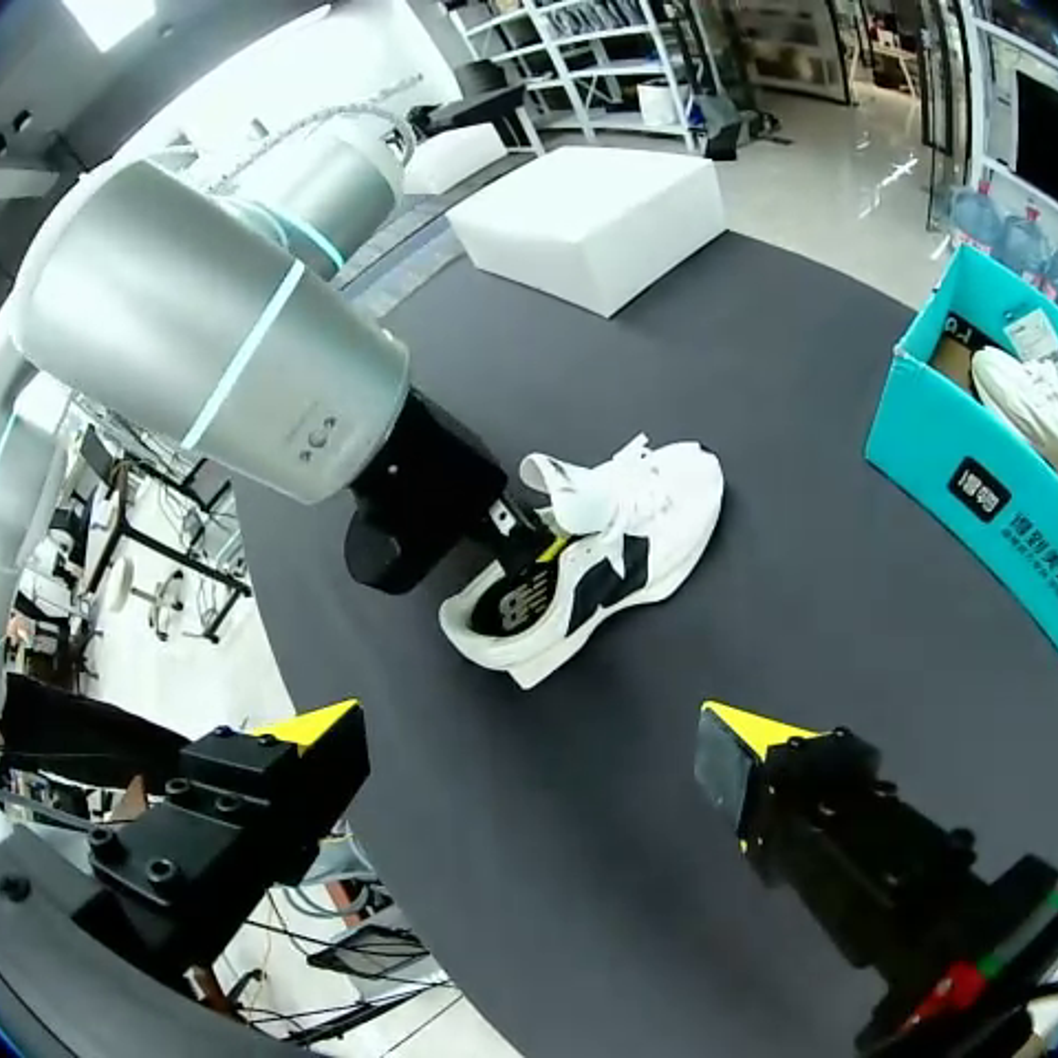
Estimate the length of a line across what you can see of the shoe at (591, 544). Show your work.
True size ~ 24.1 cm
Endpoints: (515, 680), (647, 446)
Size in the image = sqrt((647 - 515)**2 + (680 - 446)**2) = 269 px
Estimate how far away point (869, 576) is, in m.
0.346
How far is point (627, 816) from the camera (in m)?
0.346
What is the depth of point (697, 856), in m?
0.308
